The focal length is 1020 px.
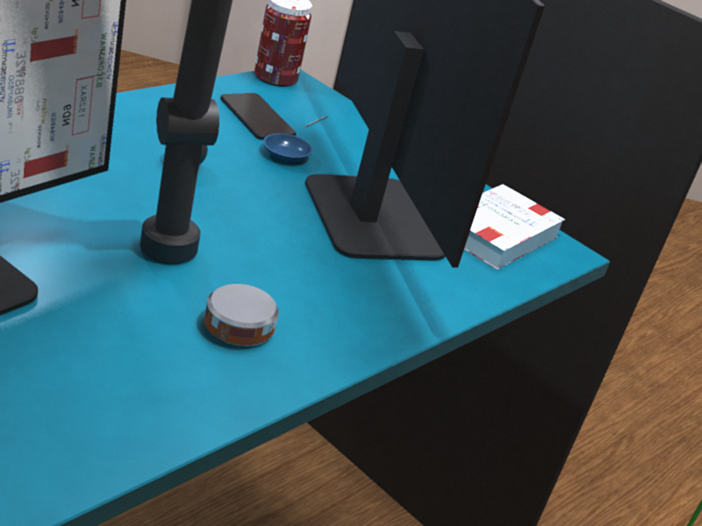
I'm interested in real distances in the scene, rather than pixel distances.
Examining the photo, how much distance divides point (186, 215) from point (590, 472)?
5.128 feet

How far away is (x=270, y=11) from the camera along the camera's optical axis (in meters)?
1.78

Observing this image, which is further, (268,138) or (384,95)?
(268,138)

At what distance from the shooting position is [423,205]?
1334 mm

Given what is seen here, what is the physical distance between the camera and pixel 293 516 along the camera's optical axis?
85.44 inches

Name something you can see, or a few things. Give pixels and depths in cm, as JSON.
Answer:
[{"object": "jar", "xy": [282, 41], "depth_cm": 179.0}, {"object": "phone", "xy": [256, 115], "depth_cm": 170.2}, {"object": "can", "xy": [240, 315], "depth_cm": 118.3}, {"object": "book", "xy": [509, 227], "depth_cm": 151.2}]

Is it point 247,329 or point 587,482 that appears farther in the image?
point 587,482

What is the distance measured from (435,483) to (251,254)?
99.2 centimetres

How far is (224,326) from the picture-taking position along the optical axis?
117.5cm

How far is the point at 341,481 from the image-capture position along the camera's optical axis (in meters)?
2.29

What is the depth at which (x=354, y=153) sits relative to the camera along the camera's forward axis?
1.68m

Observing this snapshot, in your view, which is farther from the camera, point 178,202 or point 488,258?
point 488,258

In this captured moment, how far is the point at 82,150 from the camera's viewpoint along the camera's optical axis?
4.033 feet

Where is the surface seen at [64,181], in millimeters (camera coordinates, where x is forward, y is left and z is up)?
(1232, 345, 98)

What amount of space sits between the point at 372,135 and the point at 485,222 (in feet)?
0.71

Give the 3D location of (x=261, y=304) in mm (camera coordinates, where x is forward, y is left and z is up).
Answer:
(1209, 106, -49)

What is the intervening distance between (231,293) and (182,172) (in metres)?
0.16

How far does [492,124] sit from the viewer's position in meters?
1.16
